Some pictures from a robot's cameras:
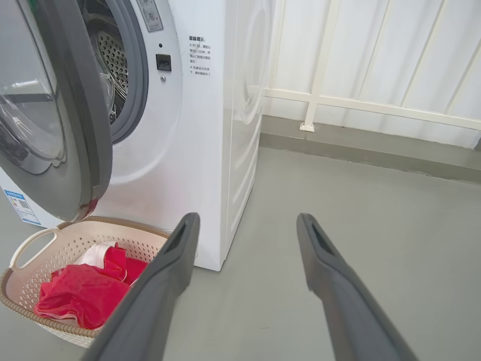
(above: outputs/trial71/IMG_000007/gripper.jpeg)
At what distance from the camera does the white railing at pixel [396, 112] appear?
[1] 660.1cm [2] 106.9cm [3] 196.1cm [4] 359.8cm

[2]

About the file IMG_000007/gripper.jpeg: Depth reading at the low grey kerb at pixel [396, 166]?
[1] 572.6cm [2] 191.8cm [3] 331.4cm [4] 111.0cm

[4]

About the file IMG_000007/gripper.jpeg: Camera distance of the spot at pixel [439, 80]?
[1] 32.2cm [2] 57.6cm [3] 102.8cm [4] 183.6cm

[3]

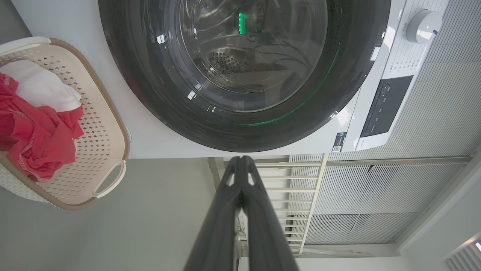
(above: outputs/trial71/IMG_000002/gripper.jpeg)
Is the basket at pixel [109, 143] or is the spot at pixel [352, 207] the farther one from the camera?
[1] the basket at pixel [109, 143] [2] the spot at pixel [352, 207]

[2]

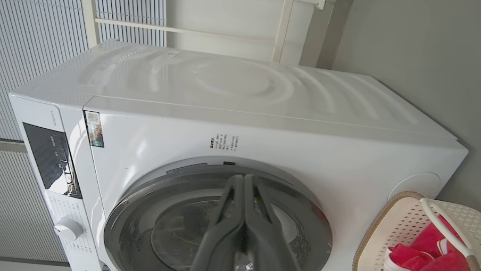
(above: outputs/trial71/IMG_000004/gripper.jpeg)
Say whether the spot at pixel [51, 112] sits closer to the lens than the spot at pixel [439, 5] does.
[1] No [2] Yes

[2]

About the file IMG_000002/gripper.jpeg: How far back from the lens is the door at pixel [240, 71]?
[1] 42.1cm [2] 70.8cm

[1]

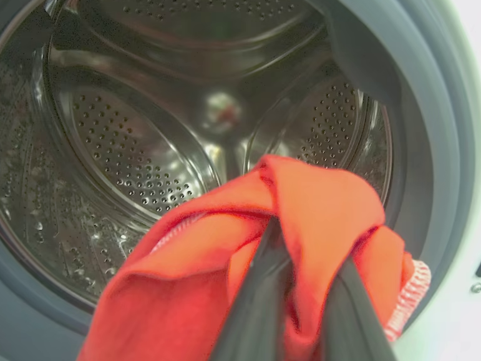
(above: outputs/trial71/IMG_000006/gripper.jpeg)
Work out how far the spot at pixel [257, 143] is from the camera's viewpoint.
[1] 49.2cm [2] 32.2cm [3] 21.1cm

[1]

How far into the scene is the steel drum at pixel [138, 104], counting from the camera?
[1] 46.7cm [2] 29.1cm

[1]

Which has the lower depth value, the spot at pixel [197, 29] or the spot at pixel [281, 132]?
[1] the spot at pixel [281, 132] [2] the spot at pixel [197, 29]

[2]

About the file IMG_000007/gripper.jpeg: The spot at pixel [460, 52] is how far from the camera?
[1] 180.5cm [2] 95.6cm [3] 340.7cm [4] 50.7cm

[2]

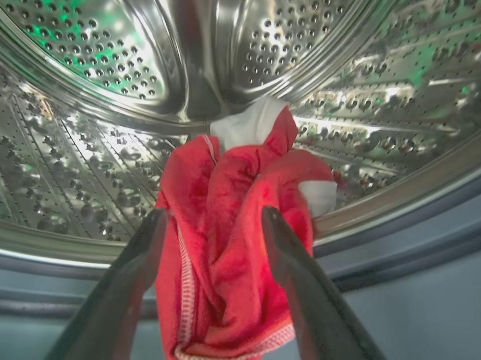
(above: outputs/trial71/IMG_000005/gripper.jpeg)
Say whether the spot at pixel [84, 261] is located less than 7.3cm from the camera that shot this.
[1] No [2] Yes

[1]

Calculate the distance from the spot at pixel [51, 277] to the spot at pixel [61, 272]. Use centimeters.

0.6cm.

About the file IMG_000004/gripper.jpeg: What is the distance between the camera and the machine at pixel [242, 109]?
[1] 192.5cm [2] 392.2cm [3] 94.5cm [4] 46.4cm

[4]

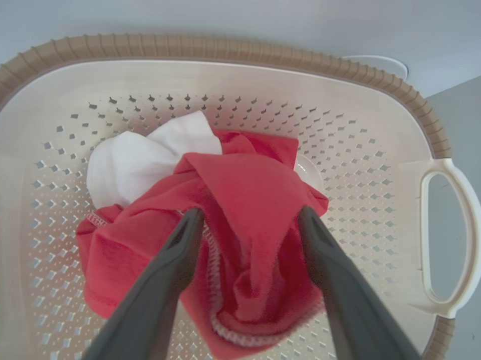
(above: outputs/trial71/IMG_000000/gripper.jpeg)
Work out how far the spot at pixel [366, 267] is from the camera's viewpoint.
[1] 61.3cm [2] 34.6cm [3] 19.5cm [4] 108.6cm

[3]

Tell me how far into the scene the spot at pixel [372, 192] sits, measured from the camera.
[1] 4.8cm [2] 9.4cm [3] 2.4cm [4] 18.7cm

[4]

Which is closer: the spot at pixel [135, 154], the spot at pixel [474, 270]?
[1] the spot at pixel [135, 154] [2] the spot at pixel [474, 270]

[2]

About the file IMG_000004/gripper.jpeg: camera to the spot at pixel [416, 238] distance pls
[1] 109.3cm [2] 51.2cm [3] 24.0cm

[2]

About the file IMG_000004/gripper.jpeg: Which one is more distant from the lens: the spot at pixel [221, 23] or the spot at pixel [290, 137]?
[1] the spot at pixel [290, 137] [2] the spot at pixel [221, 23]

[2]

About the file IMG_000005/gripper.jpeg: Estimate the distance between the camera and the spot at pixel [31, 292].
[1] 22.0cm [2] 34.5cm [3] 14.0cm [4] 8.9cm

[3]

